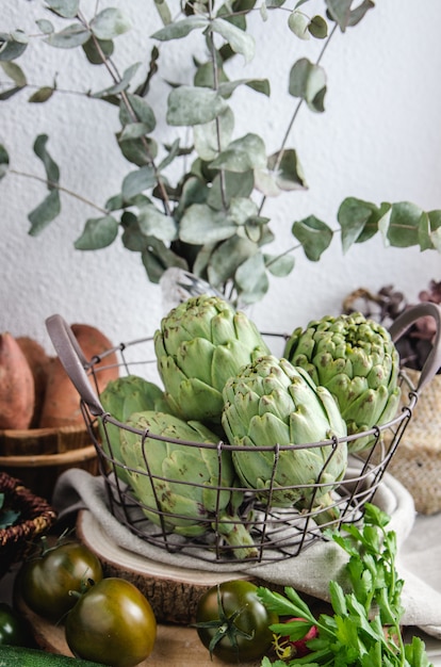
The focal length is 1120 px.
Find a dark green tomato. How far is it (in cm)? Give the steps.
Position in the image: (112, 624)
Opposite edges: (66, 624), (156, 624)
Size in pixels = 156 - 66 = 90 px
True size: about 6.8 cm
Depth = focal length * true size / size in pixels = 1120 * 6.8 / 90 = 84.6 cm
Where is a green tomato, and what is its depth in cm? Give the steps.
Position in the image: (234, 621)
Opposite edges: (213, 586), (257, 659)
Size in pixels = sqrt((257 - 213)^2 + (659 - 586)^2) = 85 px
True size: about 6.5 cm
Depth = focal length * true size / size in pixels = 1120 * 6.5 / 85 = 85.6 cm
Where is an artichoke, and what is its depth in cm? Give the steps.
Position in the image: (283, 423)
Opposite edges: (251, 363), (328, 515)
Size in pixels = sqrt((328 - 251)^2 + (515 - 363)^2) = 170 px
True size: about 13.1 cm
Depth = focal length * true size / size in pixels = 1120 * 13.1 / 170 = 86.3 cm
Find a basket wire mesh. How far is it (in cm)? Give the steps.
Position in the image: (255, 503)
Opposite edges: (101, 468), (373, 497)
Size in pixels = sqrt((373 - 101)^2 + (497 - 468)^2) = 274 px
True size: about 23.2 cm
Depth = focal length * true size / size in pixels = 1120 * 23.2 / 274 = 94.8 cm
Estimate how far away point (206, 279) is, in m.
1.123
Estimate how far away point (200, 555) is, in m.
0.927
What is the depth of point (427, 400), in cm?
117.8
